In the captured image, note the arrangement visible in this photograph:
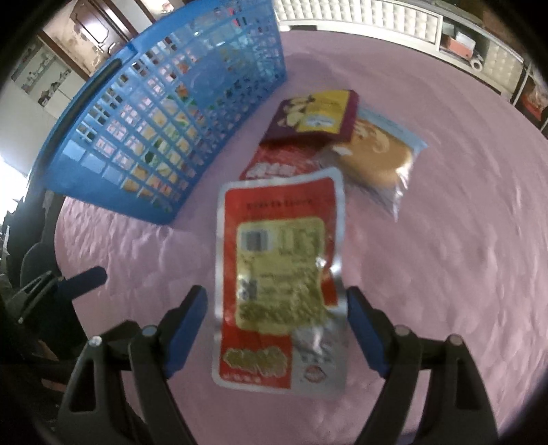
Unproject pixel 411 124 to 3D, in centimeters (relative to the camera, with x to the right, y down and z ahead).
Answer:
(11.2, -8.8, 12.9)

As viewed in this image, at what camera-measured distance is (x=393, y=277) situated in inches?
4.26

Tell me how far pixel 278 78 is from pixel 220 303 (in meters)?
0.21

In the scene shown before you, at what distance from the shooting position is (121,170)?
104 mm

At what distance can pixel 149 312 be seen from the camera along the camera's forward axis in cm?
14.6

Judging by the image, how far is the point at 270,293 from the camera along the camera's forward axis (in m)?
0.12

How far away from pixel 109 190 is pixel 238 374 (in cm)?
14.6

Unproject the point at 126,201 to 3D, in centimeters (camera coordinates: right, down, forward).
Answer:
(-10.5, -2.1, 12.0)

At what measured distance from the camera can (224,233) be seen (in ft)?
0.46

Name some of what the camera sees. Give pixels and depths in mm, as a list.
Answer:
- wrapped bun [377, 157]: 115 mm
- bench [445, 240]: 103 mm
- purple-and-yellow packet [319, 116]: 130 mm
- red snack pouch [277, 274]: 126 mm

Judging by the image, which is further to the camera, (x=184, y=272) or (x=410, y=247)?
(x=184, y=272)

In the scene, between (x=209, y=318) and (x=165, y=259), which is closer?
(x=209, y=318)

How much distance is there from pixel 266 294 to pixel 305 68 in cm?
22.9

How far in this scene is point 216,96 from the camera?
13.6 cm

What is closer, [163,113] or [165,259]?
[163,113]

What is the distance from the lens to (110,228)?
0.19m

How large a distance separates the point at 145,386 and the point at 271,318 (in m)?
0.09

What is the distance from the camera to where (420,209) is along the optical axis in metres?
0.11
